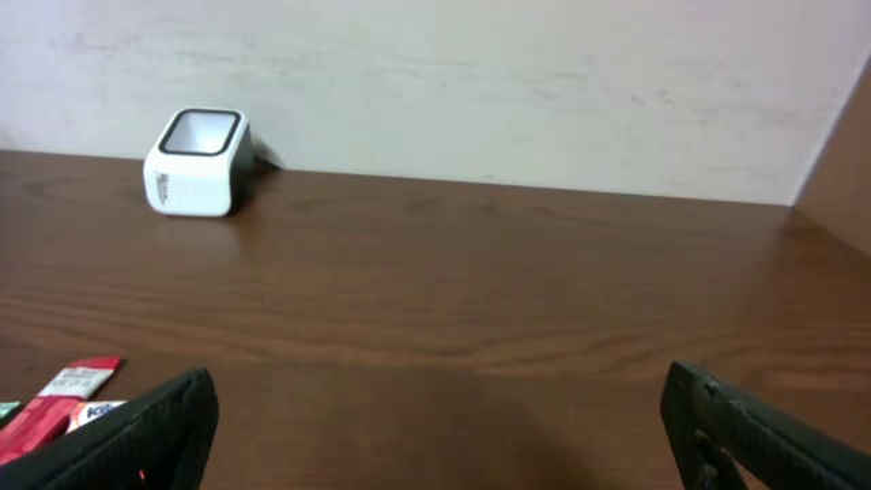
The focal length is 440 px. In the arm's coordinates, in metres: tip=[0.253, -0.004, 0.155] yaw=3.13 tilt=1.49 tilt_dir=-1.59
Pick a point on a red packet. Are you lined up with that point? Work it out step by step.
Red packet: pixel (37, 426)
Where the gripper would land, going straight down: below the picture
Gap right in the picture ≈ -0.215 m
Gap up in the picture ≈ 0.098 m
Picture right, in the arm's axes = (cos(yaw), sin(yaw)) = (cos(3.13), sin(3.13)) = (-1.000, 0.012)
Picture up, in the arm's axes = (-sin(yaw), cos(yaw)) = (-0.012, -1.000)
Move = gap right × picture right + gap up × picture up = -0.215 × (-1.000, 0.012) + 0.098 × (-0.012, -1.000) = (0.214, -0.101) m
Target = tip + move = (0.253, -0.004) + (0.214, -0.101) = (0.467, -0.105) m
Distance to move = √(0.214² + (-0.101)²) = 0.237 m
Lined up (within 0.02 m)? 0.237 ≥ 0.02, so no
